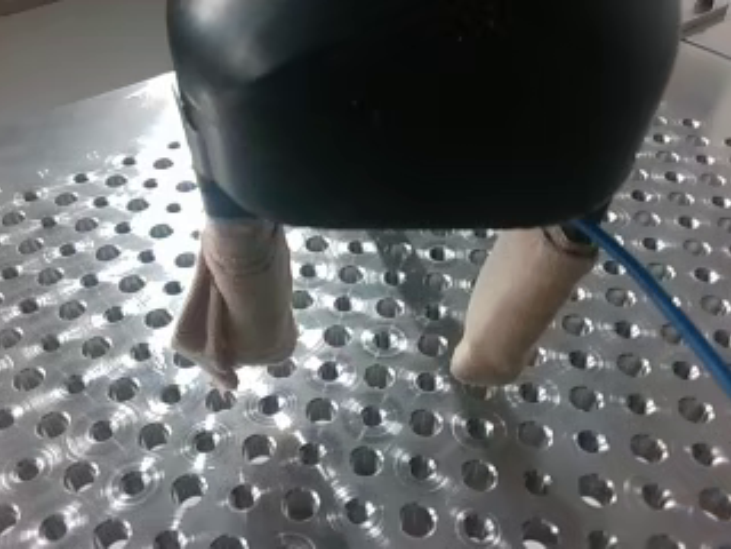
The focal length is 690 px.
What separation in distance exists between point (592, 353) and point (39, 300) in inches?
6.79

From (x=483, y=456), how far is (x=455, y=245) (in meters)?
0.084

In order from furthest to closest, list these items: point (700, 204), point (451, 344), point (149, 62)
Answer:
point (149, 62)
point (700, 204)
point (451, 344)

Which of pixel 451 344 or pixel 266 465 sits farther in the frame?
pixel 451 344

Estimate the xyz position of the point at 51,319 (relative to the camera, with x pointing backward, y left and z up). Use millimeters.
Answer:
(-215, 98, -14)

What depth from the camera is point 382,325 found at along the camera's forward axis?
0.212 metres

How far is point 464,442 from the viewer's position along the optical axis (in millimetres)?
180

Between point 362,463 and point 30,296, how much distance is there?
12.4 cm

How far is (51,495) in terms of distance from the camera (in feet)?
0.554

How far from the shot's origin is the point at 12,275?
235mm

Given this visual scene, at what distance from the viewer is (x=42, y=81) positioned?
13.33 inches

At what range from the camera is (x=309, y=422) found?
0.185m

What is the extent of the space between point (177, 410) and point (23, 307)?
0.235 feet

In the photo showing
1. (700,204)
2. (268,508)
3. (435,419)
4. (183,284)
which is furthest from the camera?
(700,204)

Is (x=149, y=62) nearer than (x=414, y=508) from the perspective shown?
No

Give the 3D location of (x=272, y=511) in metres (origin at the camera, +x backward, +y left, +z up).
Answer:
(-0.165, 0.022, -0.057)

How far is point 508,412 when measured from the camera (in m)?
0.187

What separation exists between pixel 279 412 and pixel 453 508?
0.173 feet

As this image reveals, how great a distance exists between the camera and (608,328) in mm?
210

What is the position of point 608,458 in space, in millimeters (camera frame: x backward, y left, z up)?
(-176, -61, -47)

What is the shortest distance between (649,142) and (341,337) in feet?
0.532

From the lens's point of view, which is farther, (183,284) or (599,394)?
(183,284)

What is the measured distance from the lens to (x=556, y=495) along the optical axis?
16.9 centimetres
